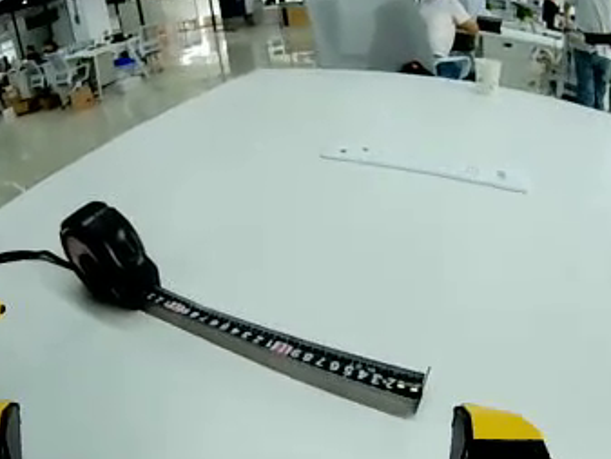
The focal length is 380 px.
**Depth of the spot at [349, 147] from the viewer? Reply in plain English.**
About 21.6 in.

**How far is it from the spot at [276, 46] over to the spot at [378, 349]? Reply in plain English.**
Close to 199.8 in.

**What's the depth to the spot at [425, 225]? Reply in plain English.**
Estimated at 15.1 in.

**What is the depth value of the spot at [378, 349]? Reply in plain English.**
Approximately 10.4 in.

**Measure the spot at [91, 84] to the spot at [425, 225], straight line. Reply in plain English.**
Roughly 194.3 in in a straight line.

